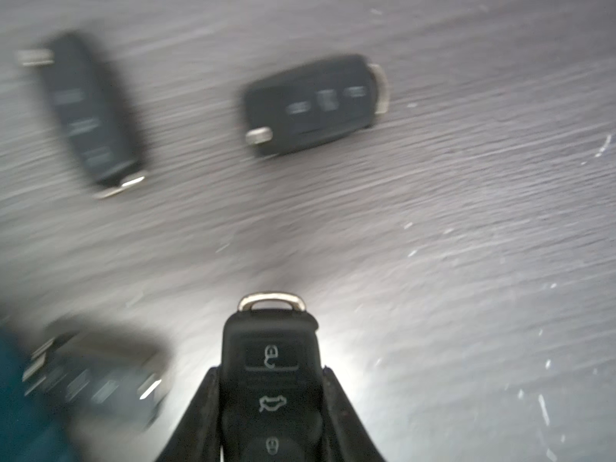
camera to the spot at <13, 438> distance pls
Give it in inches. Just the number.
4.1
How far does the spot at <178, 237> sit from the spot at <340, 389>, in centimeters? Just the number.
10.6
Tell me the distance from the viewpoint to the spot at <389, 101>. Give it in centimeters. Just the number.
14.0
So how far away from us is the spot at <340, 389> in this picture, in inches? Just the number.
3.2
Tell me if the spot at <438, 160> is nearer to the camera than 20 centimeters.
yes
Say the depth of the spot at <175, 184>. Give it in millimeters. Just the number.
132
